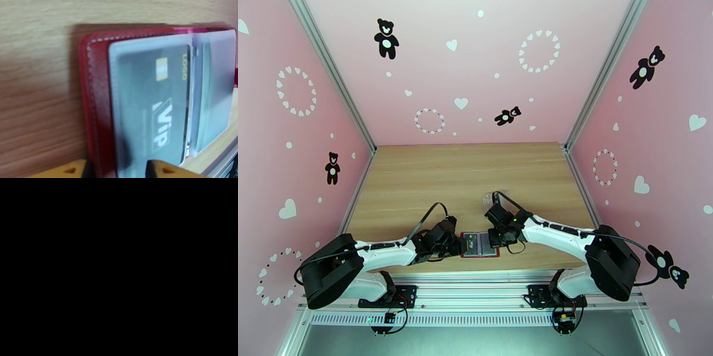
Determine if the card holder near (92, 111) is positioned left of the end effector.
Yes
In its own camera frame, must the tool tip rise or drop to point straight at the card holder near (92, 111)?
Up
